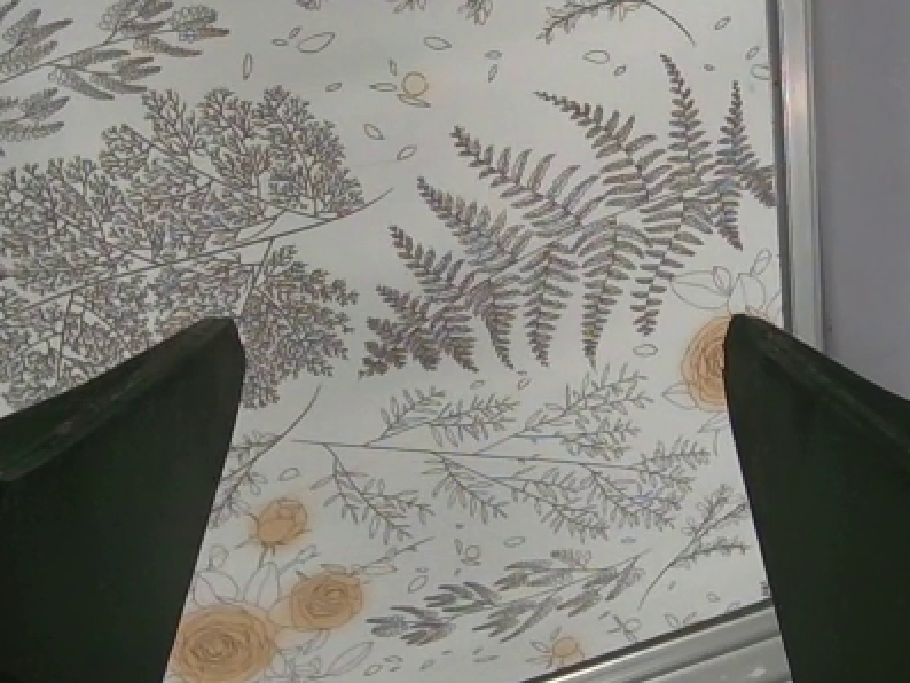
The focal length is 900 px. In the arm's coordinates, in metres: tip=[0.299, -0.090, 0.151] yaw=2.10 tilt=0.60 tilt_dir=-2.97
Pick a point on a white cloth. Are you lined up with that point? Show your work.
White cloth: at (214, 120)
Going straight down, the gripper lands at: (381, 146)
Gap right in the picture ≈ -0.049 m
Gap up in the picture ≈ 0.011 m
Picture right, in the arm's axes = (cos(yaw), sin(yaw)) = (cos(2.10), sin(2.10)) = (-0.505, 0.863)
Picture up, in the arm's axes = (-sin(yaw), cos(yaw)) = (-0.863, -0.505)
Move = gap right × picture right + gap up × picture up = -0.049 × (-0.505, 0.863) + 0.011 × (-0.863, -0.505) = (0.015, -0.048) m
Target = tip + move = (0.299, -0.090) + (0.015, -0.048) = (0.314, -0.138) m
Distance to move = √(0.015² + (-0.048)²) = 0.050 m
Lined up (within 0.02 m)? 0.050 ≥ 0.02, so no
